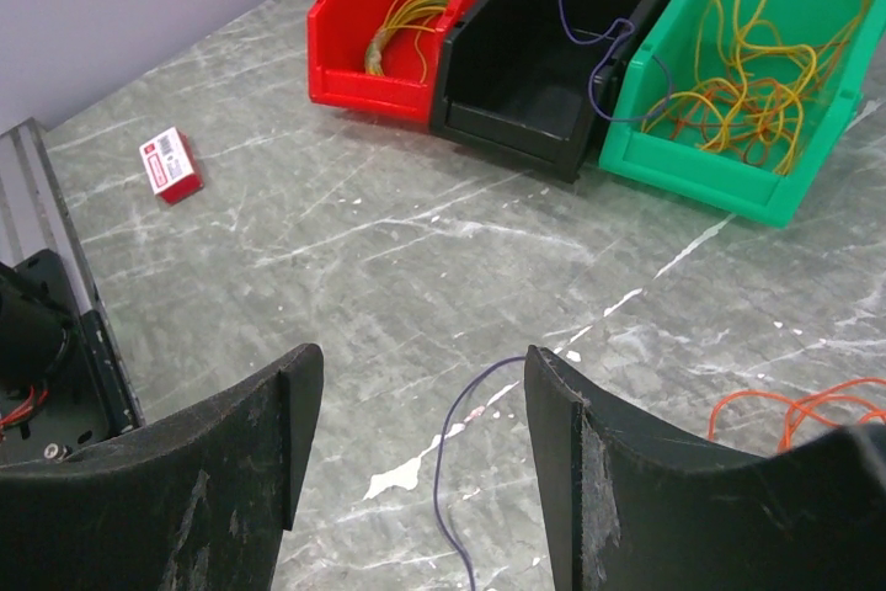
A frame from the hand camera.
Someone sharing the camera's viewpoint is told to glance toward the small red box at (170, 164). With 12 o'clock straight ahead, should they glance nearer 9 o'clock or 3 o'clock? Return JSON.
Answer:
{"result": "9 o'clock"}
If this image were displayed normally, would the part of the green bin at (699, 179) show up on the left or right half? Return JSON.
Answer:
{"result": "right"}
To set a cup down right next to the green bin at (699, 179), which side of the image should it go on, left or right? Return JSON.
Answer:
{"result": "right"}
